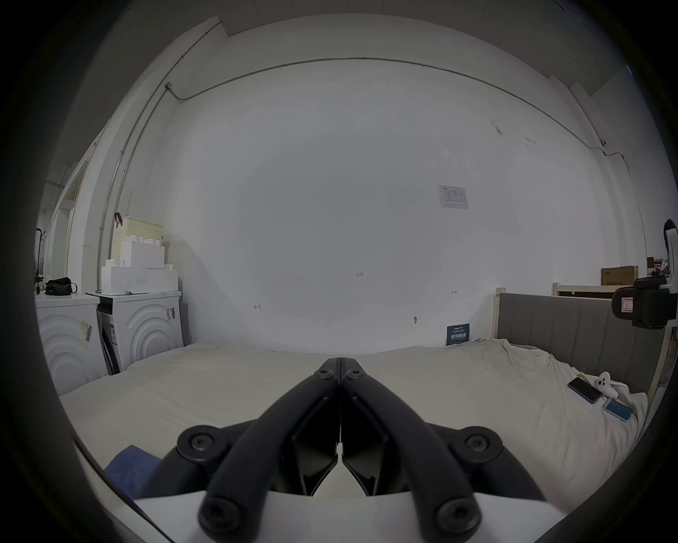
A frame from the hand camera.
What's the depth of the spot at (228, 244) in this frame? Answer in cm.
Approx. 122.1 cm
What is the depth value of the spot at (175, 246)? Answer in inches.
Approx. 49.3 in
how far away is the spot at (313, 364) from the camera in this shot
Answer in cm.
Approx. 92.8 cm
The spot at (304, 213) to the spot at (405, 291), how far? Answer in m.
Approx. 0.779 m
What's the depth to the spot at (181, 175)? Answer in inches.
Approx. 50.3 in
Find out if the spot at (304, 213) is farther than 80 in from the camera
No
